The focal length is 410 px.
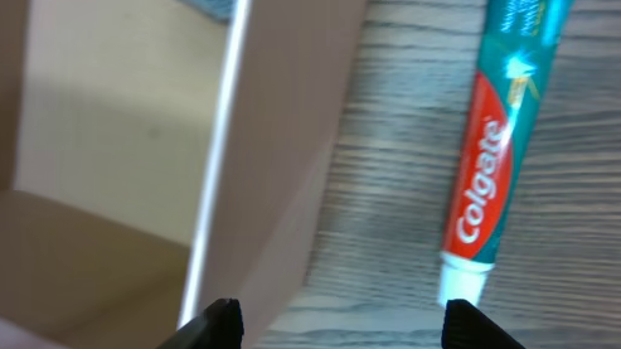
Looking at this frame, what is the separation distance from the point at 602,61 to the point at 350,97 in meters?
0.10

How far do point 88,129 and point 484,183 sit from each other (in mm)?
201

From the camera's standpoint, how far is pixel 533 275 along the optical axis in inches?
6.61

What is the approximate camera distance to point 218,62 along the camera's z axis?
0.20 m

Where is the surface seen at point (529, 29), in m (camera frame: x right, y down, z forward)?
(0.081, -0.053, 0.145)

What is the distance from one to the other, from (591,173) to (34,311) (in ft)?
0.69

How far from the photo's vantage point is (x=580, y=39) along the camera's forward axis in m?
0.15

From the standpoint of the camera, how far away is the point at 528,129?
0.15 metres

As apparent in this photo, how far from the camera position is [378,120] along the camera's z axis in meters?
0.18

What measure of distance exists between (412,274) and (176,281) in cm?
10.7

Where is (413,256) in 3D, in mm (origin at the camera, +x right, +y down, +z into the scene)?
(47, 37, 182)

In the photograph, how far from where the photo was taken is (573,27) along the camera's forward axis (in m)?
0.15

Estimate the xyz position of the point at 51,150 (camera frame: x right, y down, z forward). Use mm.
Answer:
(-144, -13, 235)

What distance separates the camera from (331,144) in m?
0.18

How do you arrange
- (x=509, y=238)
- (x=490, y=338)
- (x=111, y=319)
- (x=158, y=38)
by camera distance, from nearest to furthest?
1. (x=490, y=338)
2. (x=111, y=319)
3. (x=509, y=238)
4. (x=158, y=38)

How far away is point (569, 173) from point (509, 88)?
0.05m

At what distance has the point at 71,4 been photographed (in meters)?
0.22

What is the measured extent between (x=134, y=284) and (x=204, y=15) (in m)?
0.13

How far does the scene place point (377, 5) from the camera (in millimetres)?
175

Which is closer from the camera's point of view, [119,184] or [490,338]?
[490,338]

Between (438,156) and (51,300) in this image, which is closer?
(51,300)

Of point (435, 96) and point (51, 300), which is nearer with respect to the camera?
point (51, 300)

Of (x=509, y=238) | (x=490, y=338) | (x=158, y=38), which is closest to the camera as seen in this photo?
(x=490, y=338)
